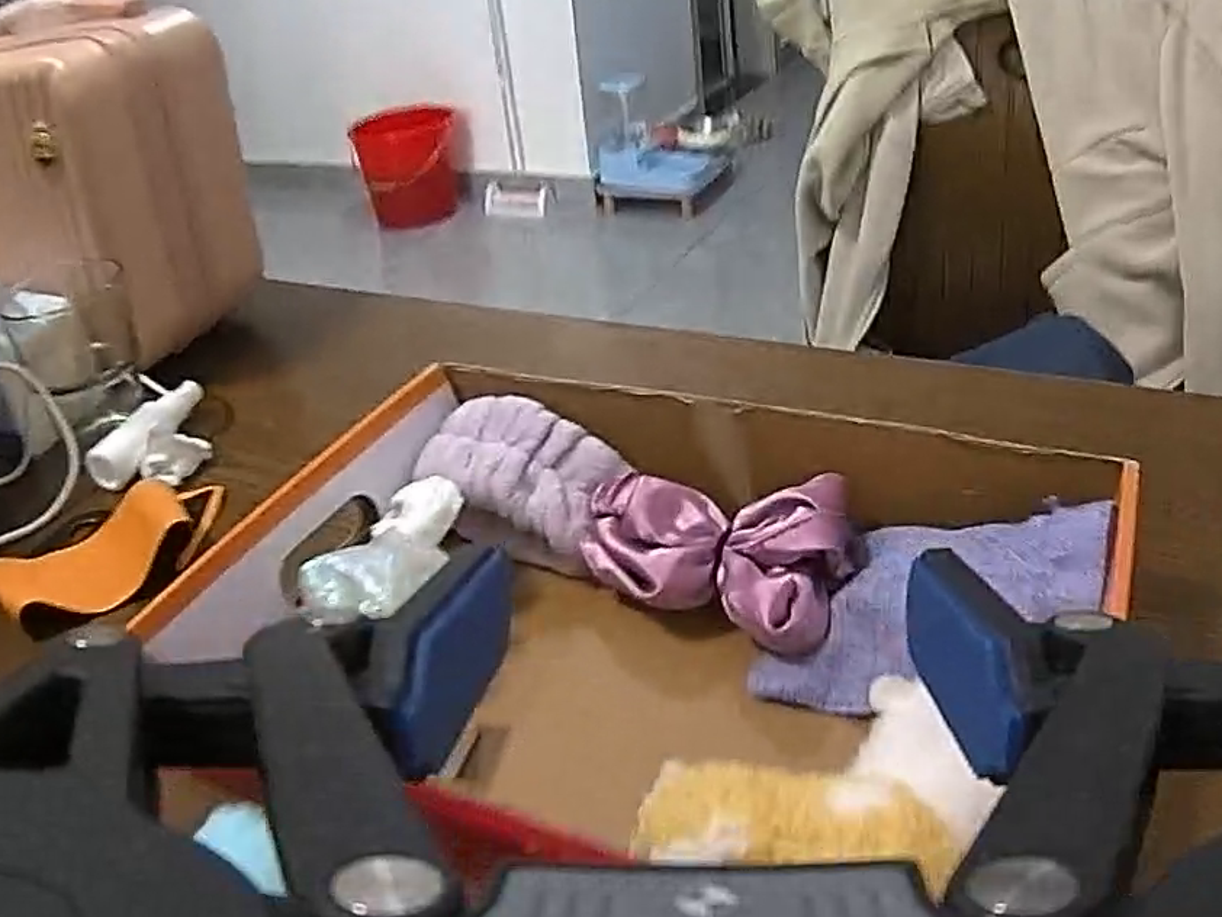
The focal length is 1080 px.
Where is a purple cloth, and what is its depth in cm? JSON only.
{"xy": [662, 549], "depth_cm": 43.5}
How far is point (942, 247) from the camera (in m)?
1.115
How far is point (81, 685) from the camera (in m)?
0.074
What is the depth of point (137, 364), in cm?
62.6
